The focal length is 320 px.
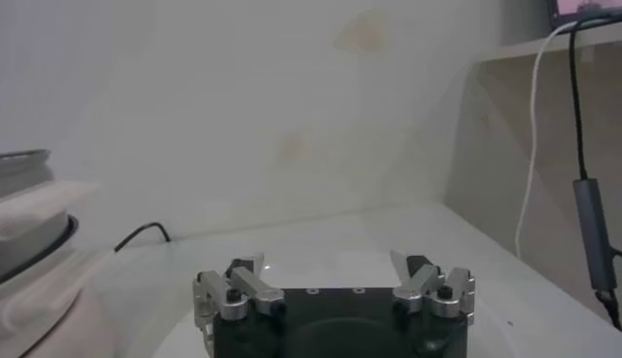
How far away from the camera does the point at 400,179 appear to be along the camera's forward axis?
0.60 meters

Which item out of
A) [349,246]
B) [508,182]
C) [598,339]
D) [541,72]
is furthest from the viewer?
[508,182]

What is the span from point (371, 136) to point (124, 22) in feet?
1.40

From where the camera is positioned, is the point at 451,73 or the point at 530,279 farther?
the point at 451,73

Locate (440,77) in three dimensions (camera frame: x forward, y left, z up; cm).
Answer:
(55.4, -21.8, 18.2)

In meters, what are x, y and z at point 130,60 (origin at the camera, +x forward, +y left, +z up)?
(0.495, 0.285, 0.188)

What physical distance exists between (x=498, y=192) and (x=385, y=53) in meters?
0.35

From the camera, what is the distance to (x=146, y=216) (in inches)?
22.21

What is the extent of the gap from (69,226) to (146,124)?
0.28 metres

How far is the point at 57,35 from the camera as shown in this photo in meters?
0.48

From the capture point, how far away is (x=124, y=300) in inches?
16.66

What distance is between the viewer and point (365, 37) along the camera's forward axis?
521 mm

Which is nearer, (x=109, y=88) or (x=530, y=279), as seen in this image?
(x=530, y=279)

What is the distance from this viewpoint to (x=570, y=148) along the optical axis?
1.914ft

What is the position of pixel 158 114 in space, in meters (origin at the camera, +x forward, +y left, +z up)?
(0.520, 0.252, 0.111)

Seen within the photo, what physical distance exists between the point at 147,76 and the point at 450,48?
49.8 centimetres

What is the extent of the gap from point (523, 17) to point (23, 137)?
2.806ft

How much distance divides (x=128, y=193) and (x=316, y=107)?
0.35 m

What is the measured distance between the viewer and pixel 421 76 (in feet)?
1.80

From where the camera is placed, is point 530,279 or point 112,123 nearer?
point 530,279

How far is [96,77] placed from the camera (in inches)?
19.70

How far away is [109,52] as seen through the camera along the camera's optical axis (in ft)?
1.61

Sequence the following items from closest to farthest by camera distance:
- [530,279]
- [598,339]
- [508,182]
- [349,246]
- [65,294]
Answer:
[65,294] < [598,339] < [530,279] < [349,246] < [508,182]
